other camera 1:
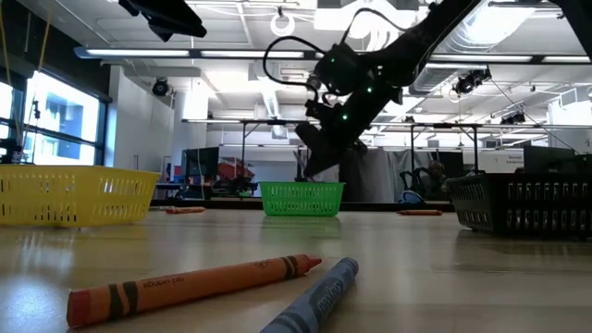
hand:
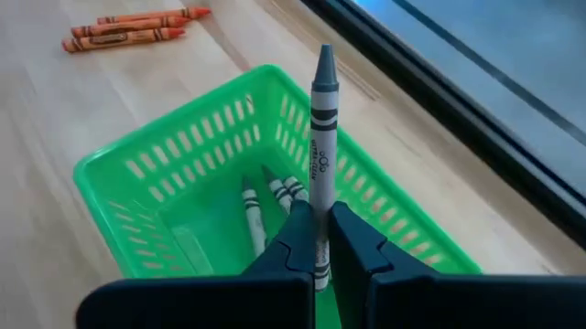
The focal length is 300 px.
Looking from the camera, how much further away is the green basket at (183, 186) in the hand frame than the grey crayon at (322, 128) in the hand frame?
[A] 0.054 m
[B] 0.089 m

B

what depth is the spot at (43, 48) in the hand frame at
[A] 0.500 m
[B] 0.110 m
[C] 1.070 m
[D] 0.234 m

D

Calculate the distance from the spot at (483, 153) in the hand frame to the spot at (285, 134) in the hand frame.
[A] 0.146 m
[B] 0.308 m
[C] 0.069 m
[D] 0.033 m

A

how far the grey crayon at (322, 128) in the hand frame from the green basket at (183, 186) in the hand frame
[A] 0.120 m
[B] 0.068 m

A

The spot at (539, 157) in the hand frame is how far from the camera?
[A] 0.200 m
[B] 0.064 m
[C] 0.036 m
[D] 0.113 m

A

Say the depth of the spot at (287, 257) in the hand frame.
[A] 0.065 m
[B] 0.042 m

A

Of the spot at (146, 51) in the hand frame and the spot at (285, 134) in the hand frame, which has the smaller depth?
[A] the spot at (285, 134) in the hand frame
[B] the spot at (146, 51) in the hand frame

A

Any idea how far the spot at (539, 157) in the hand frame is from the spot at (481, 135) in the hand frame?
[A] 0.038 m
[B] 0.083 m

A

